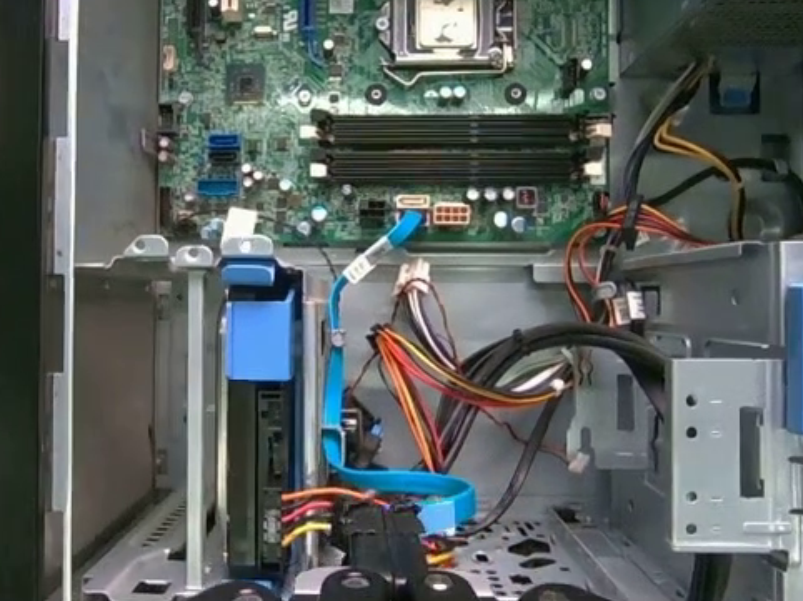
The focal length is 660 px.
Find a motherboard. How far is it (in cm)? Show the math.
Pixel: (385, 45)
Edge pixels: (160, 63), (608, 63)
Span in pixels = 608 - 160 = 448 px
True span ≈ 24.7 cm
Distance from the camera = focal length * true span / span in pixels = 660 * 24.7 / 448 = 36.4 cm
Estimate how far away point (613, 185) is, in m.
0.359
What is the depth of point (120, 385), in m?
0.324
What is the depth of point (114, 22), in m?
0.313
